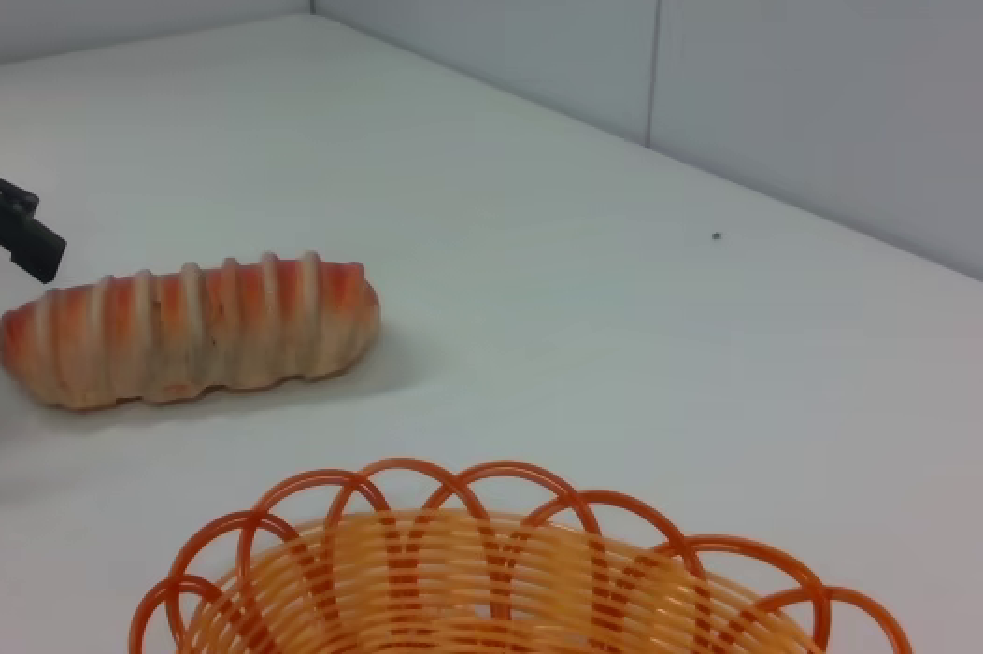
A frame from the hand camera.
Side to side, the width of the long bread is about 5 centimeters.
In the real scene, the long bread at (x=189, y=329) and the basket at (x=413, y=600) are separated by 16 centimeters, point to point.
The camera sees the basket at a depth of 31 centimeters.
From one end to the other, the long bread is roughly 14 centimeters.
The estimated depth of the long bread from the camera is 42 centimeters.
